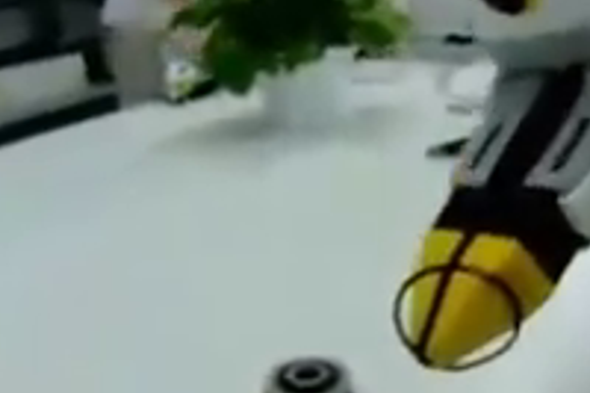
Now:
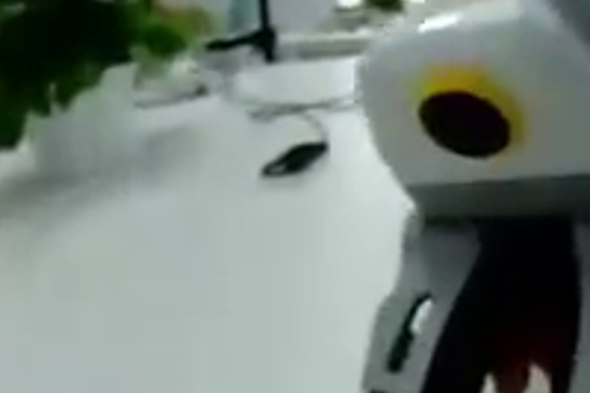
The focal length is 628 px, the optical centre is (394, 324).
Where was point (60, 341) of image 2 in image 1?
[239, 225]
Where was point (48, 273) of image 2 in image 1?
[247, 187]
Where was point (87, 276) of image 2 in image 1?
[272, 193]
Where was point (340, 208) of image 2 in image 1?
hidden
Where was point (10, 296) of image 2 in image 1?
[215, 195]
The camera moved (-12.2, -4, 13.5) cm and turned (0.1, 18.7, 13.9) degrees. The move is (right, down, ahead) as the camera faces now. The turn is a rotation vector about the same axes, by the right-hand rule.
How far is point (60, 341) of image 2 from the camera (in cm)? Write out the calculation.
Match in image 1: (239, 225)
Lens distortion: too large to triangulate
Estimated depth ≈ 32.6 cm
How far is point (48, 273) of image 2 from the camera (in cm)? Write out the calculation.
Match in image 1: (247, 187)
Lens distortion: too large to triangulate
Estimated depth ≈ 42.3 cm
